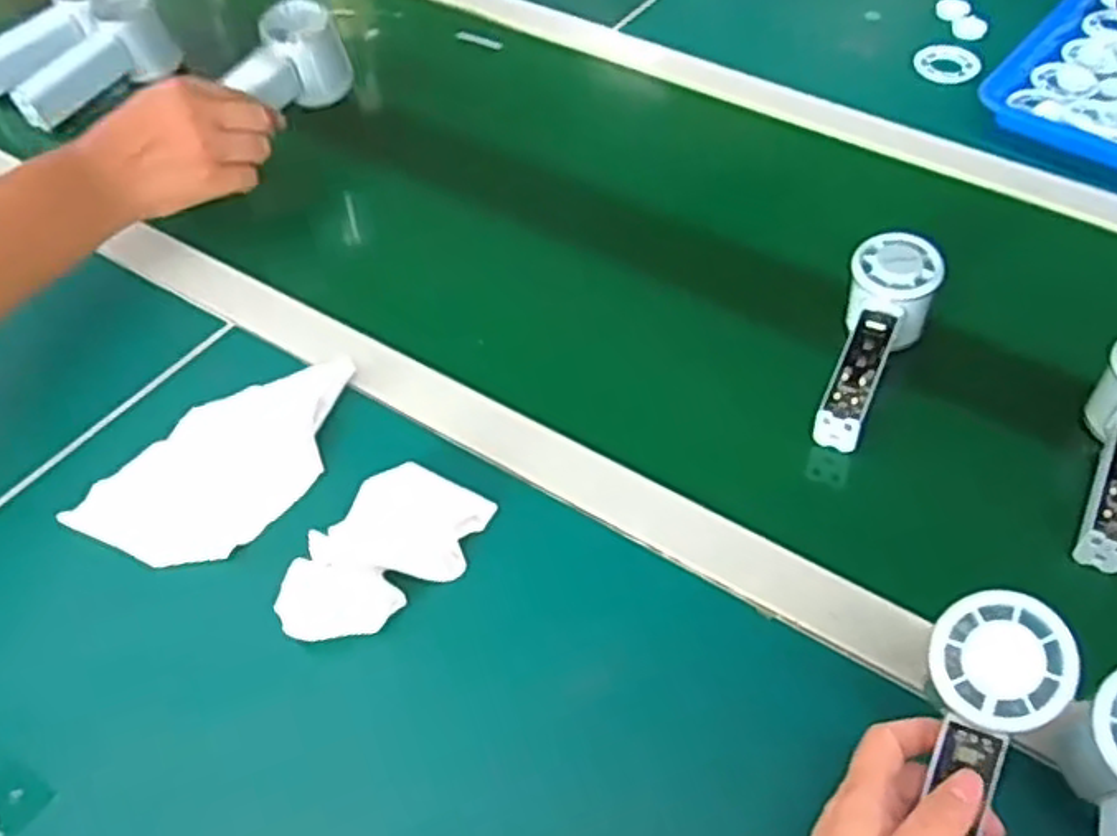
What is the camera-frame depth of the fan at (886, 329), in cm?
60.4
